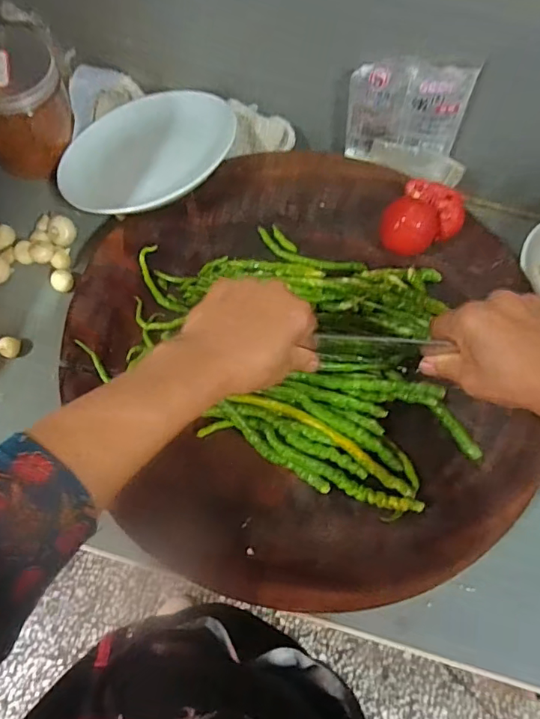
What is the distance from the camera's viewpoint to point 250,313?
0.339 metres

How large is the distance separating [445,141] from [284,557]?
1.369 feet

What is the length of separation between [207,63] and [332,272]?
9.90 inches

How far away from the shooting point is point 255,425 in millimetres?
422

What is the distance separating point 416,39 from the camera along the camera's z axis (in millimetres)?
502

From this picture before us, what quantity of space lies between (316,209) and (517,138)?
0.703ft

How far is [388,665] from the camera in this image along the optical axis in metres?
1.084

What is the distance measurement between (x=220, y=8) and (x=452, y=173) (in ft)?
0.887

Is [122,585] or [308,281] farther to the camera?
[122,585]

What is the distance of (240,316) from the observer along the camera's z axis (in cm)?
33.4

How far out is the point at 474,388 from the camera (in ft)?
1.169

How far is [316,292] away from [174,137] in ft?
0.728

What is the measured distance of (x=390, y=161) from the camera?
0.547 m

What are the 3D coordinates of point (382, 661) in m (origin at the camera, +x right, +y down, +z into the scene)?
(0.252, 0.678, 1.087)

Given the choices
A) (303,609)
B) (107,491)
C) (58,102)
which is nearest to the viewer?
(107,491)

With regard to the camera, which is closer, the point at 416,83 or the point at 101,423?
the point at 101,423

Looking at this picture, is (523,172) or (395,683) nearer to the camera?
(523,172)

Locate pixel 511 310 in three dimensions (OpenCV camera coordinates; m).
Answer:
(0.157, -0.030, 0.342)

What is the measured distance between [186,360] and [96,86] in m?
0.388

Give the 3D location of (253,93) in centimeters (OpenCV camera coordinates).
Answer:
(-1.8, -27.0, 55.0)

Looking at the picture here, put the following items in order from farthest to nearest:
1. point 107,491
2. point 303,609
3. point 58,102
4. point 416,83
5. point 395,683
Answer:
point 395,683 > point 58,102 > point 416,83 > point 303,609 > point 107,491

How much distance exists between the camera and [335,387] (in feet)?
1.459

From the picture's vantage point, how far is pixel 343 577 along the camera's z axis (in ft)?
1.302
